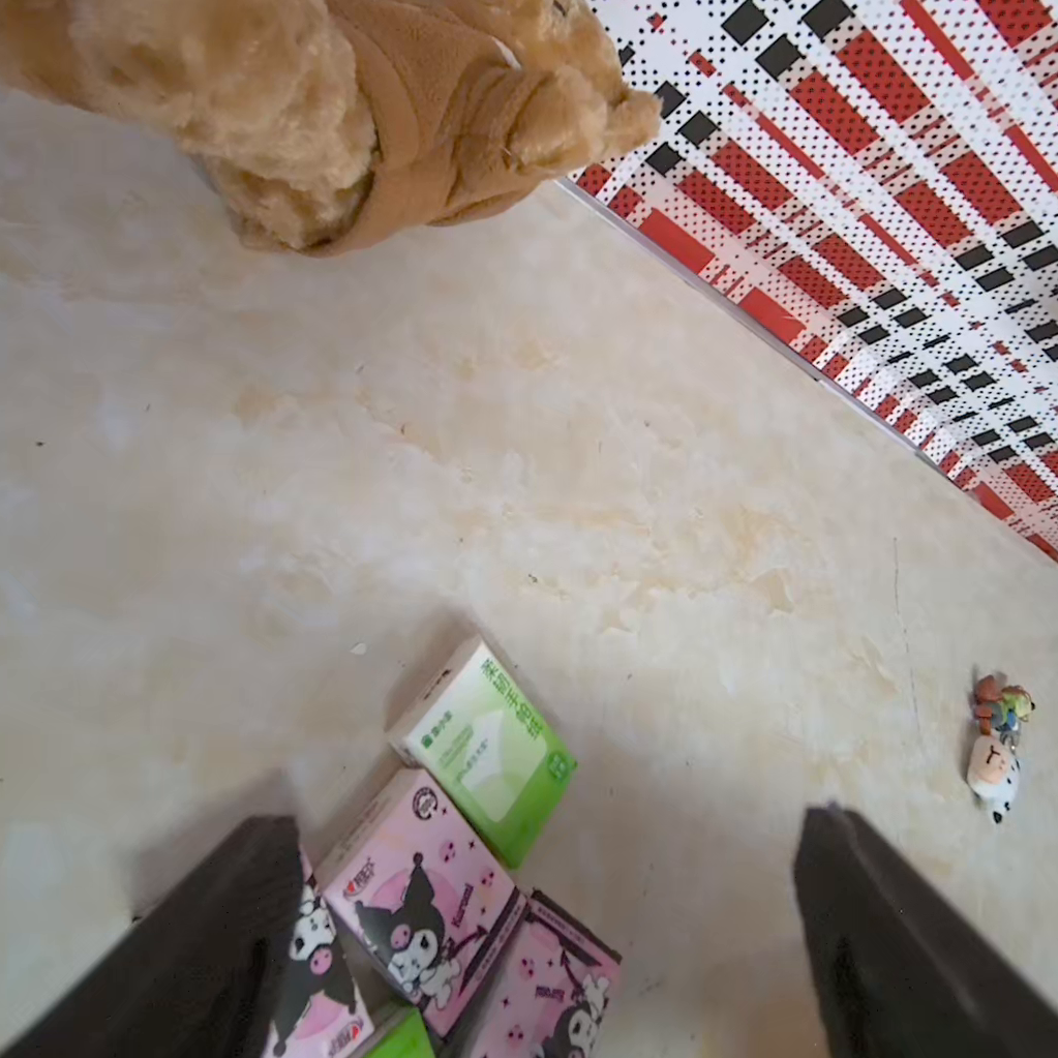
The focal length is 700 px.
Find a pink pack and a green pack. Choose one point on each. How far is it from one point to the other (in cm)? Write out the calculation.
Pink pack: pixel (416, 885), depth ≈ 26.4 cm
Green pack: pixel (471, 730), depth ≈ 29.5 cm
Gap across the image ≈ 4.7 cm
Depth gap = 29.5 − 26.4 = 3.1 cm
Distance = √(gap across the image² + depth gap²) = √(4.7² + 3.1²) = 5.6 cm
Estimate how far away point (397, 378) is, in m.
0.358
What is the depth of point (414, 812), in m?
0.272
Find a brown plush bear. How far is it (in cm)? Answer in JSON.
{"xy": [367, 110], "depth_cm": 26.6}
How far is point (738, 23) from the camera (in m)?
0.422
